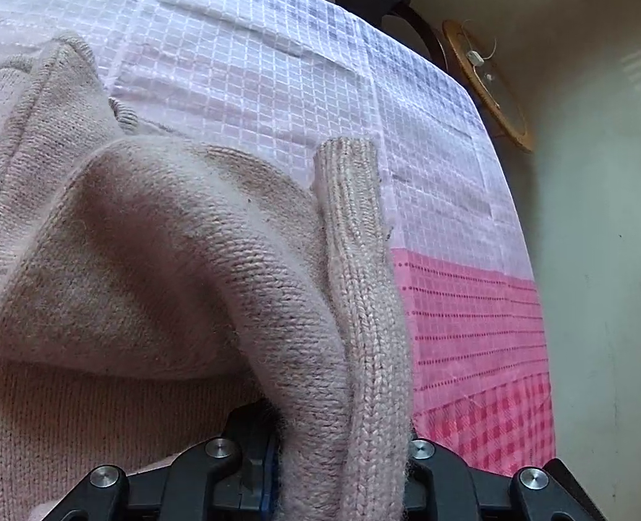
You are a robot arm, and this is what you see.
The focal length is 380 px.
Give the depth of the pink-and-white checked bedspread located at 254,44 relative to the camera. Measure in m. A rough figure will do.
0.27

Camera distance of the round wooden side table located at 485,84? Measure in m. A rough figure will do.
1.03

Where along the depth axis is the surface at 368,10, counting from the camera? Measure in m. A rough figure will do.
1.03

How far off is the surface at 350,298 from whoever took this picture? Measure in m. A rough figure will do.
0.09

Distance of the round wooden side table located at 485,84 relative to the surface at 567,413? Measure in m. A rough figure will do.
1.20

How far is the surface at 567,413 from me, looking through this camera? Measure in m. A rough figure will do.
1.12

How far off is the surface at 630,143 from whoever took this picture? Measure in m. A rough figure will do.
1.01

